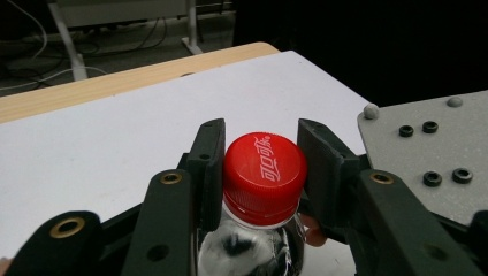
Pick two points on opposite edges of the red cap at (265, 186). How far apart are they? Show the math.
Actual span ≈ 3.8 cm
Edge pixels: (265, 132), (265, 225)
Span in the image = 225 − 132 = 93 px
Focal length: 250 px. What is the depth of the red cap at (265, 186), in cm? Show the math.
Distance = focal length × actual span / span in the image = 250 × 3.8 / 93 = 10.2 cm
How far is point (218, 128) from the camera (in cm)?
10.3
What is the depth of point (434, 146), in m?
0.077
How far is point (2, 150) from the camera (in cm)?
31.0
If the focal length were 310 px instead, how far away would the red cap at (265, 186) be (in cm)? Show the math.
Distance = focal length × actual span / span in the image = 310 × 3.8 / 93 = 12.7 cm
